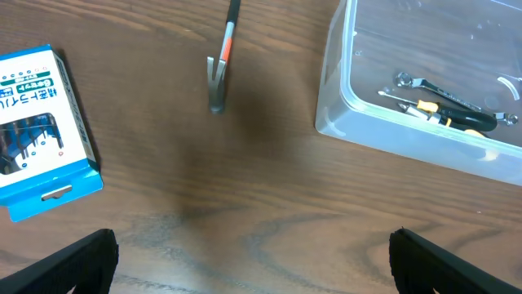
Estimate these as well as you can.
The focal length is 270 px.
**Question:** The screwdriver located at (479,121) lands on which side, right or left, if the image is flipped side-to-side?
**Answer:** left

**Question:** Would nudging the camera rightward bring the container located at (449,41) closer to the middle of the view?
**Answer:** yes

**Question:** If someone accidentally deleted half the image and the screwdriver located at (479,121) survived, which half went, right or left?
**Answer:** left

